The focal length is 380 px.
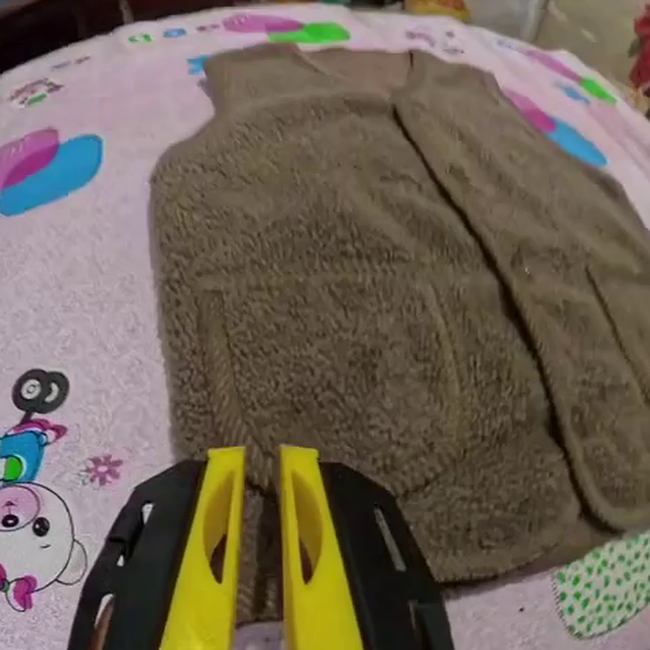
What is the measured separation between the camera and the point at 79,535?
0.551ft

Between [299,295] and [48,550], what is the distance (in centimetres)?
22.9

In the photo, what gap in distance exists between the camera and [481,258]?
298 millimetres

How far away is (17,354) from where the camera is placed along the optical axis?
0.225m

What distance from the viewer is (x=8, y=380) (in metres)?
0.213

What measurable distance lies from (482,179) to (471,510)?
11.44 inches

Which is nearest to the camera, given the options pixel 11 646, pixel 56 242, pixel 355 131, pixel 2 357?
pixel 11 646

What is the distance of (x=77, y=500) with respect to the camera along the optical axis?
0.587ft

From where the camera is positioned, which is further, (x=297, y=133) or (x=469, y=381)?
(x=297, y=133)

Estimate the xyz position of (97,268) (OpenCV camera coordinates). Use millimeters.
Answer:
(-171, -54, 270)

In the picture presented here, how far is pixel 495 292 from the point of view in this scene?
11.33 inches

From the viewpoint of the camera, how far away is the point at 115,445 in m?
0.200

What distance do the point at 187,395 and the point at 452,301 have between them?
0.629 ft

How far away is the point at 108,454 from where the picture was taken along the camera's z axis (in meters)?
0.197

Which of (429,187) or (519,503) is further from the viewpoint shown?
(429,187)

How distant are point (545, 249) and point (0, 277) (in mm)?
459

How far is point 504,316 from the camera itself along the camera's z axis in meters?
0.277

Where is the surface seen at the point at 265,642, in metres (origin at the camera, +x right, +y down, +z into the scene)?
(-0.025, 0.164, 0.153)

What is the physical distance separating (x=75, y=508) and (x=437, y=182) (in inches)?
14.60

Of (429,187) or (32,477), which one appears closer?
(32,477)

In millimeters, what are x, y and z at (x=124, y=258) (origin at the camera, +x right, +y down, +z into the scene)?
(-149, -59, 276)

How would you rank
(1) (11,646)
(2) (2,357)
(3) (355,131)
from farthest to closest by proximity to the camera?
(3) (355,131) > (2) (2,357) > (1) (11,646)

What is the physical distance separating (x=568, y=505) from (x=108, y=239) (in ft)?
1.270
